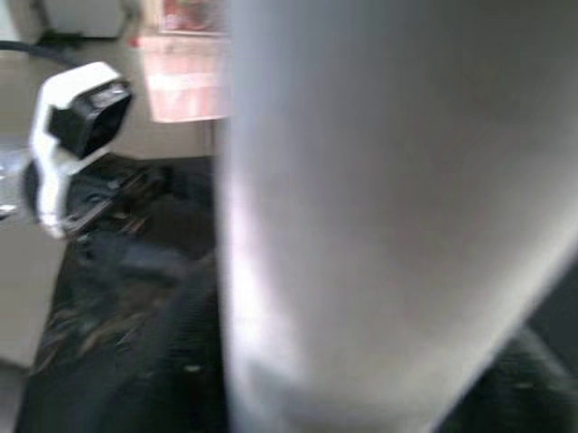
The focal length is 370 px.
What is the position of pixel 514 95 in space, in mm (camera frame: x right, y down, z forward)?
(23, -12, 38)

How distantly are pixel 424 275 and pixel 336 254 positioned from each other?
1.3cm

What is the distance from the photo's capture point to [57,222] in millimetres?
231

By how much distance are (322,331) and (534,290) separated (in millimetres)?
33

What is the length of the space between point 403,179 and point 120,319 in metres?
0.251

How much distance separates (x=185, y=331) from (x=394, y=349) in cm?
3.5

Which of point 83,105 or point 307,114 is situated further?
point 83,105

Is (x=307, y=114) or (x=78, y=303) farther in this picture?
(x=78, y=303)

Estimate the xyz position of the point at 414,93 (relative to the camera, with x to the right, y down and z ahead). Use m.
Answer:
(0.014, -0.013, 0.040)

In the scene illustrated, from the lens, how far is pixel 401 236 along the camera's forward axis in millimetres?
48

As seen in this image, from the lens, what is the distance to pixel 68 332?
0.243m

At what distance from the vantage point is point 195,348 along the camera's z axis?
0.062m

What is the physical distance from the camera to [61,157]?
0.716ft

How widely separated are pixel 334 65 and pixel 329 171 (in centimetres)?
1.3

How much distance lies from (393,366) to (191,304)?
0.121ft

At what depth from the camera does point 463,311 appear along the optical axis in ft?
0.179

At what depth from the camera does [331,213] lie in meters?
0.049

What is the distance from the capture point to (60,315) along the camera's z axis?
24.9 centimetres

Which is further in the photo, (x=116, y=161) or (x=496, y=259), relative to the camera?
(x=116, y=161)

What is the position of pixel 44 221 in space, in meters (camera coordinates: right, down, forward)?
(-0.158, 0.006, 0.236)

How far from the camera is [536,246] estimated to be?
0.048 metres
